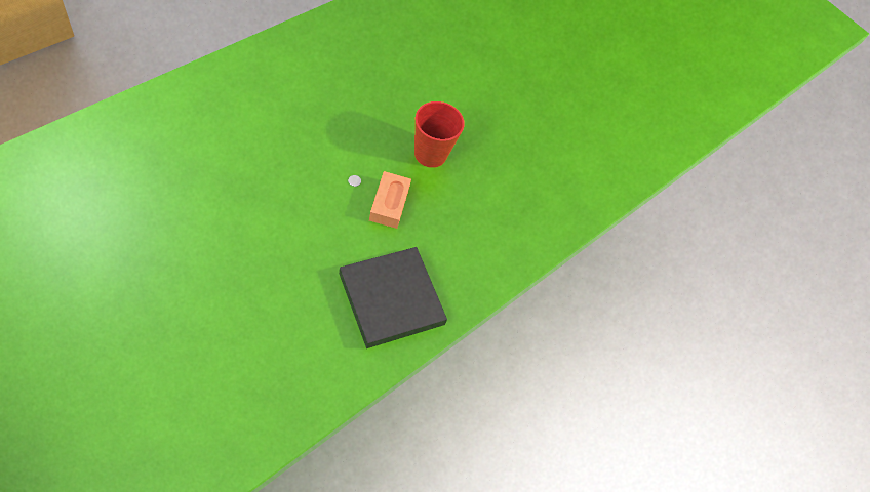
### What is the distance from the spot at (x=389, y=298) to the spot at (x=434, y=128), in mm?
309 mm

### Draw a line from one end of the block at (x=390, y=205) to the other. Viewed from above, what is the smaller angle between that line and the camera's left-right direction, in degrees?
77°

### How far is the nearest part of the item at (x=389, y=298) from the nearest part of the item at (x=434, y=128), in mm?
157 mm

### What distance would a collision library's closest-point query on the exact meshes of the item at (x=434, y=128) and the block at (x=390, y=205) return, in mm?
48 mm

